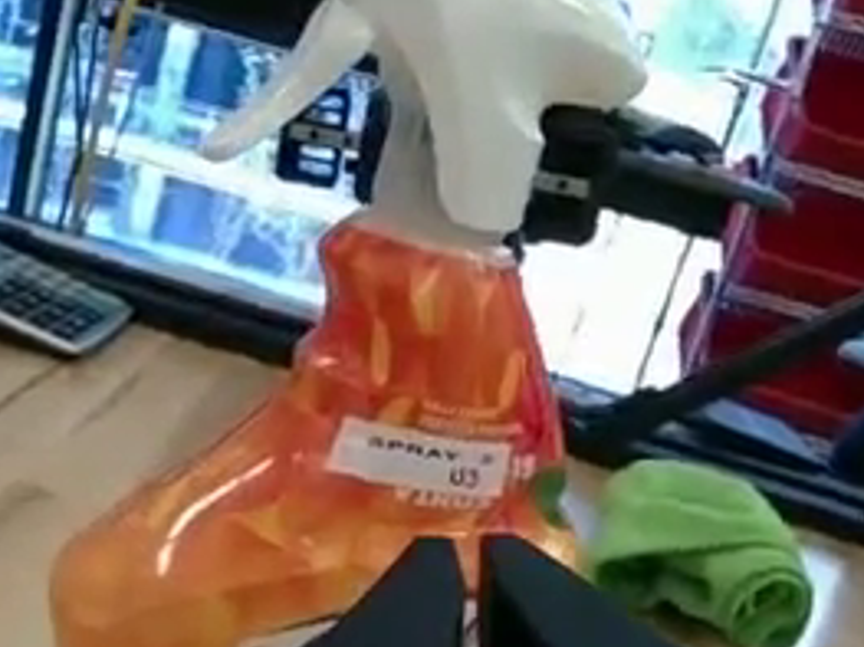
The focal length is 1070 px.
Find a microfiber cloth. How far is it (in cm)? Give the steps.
Position in the image: (698, 553)
Endpoints: (600, 504), (810, 597)
Size in pixels = sqrt((810 - 600)**2 + (597 - 504)**2) = 230 px
Real size ~ 11.7 cm
Distance = focal length * real size / size in pixels = 1070 * 11.7 / 230 = 54.4 cm
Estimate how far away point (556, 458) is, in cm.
24.2
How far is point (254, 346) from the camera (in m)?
0.78
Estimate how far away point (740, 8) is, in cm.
253.9
